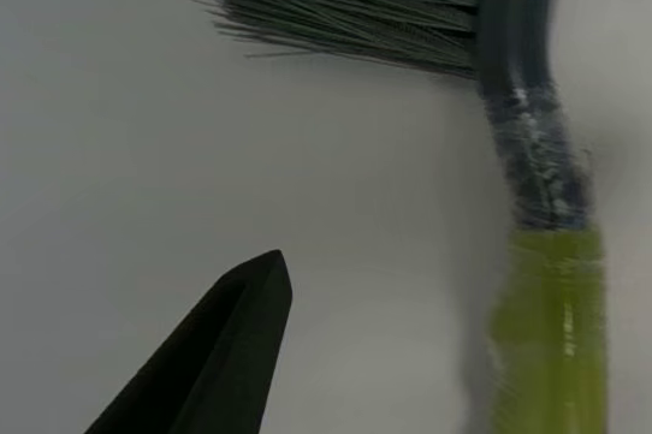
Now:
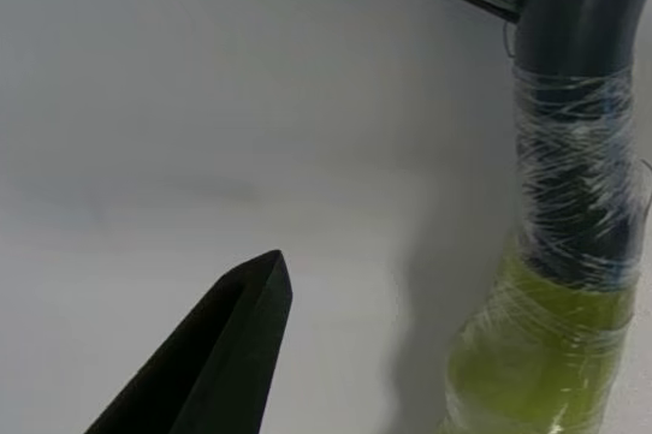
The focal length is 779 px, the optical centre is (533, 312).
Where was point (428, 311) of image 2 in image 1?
[478, 317]
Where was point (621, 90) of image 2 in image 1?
[547, 94]
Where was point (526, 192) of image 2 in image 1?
[507, 179]
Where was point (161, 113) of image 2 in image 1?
[283, 209]
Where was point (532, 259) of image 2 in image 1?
[520, 222]
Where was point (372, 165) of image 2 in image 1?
[420, 215]
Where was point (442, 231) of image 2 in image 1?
[475, 253]
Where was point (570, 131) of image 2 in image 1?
[519, 125]
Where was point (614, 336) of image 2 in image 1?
[589, 267]
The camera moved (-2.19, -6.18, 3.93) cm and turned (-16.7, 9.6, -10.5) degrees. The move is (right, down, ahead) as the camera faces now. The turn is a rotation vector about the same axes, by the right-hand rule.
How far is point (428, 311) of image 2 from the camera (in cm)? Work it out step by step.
In image 1: (478, 317)
Lens distortion: small
Without the rotation = (478, 317) rotated by (16.7, -9.6, 10.5) degrees = (360, 58)
Disparity in y = 58 - 311 = -253 px
Pixels from centre = 58 - 312 = -254 px
Depth = (focal length * move down - pixels from centre * move ahead) / disparity = (779 * (-6.18) - (-254) * 3.93) / (-253) = (-4814.22 - (-998.22)) / (-253) = -3816 / (-253) = 15.1 cm
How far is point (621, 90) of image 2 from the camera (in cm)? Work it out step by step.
In image 1: (547, 94)
Lens distortion: small
Without the rotation = (547, 94) rotated by (16.7, -9.6, 10.5) degrees = (477, -188)
Disparity in y = -188 - 90 = -278 px
Pixels from centre = -188 - 312 = -500 px
Depth = (focal length * move down - pixels from centre * move ahead) / disparity = (779 * (-6.18) - (-500) * 3.93) / (-278) = (-4814.22 - (-1965)) / (-278) = -2849.22 / (-278) = 10.2 cm
